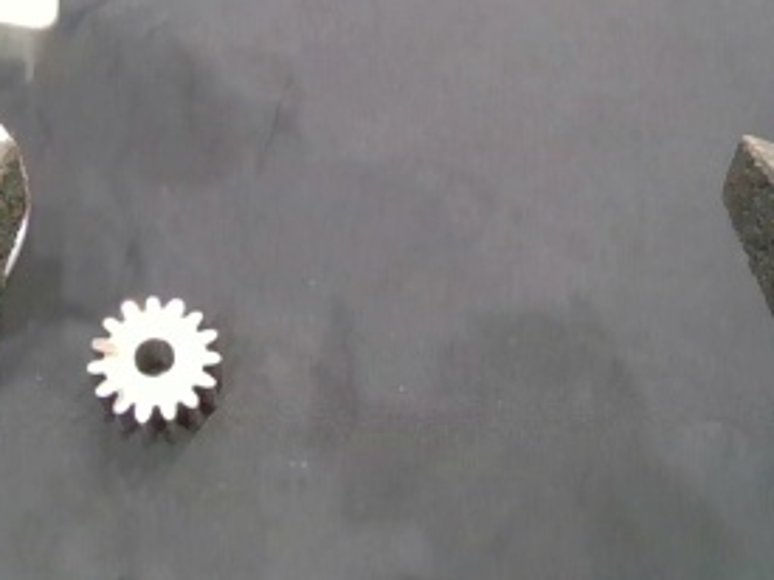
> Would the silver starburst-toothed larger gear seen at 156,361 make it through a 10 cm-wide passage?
Yes
